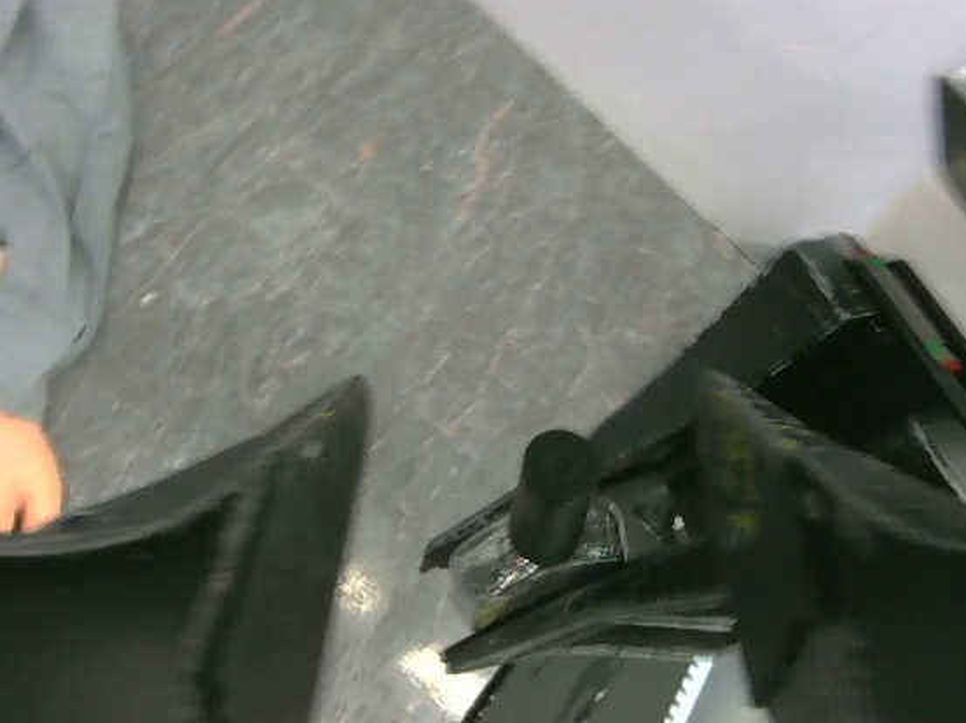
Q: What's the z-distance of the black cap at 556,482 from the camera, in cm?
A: Depth: 12.5 cm.
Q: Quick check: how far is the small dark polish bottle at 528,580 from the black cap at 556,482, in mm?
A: The distance is about 40 mm.
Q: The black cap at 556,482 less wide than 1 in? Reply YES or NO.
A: YES
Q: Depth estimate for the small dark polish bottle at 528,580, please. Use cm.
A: It's roughly 15.2 cm from the lens.
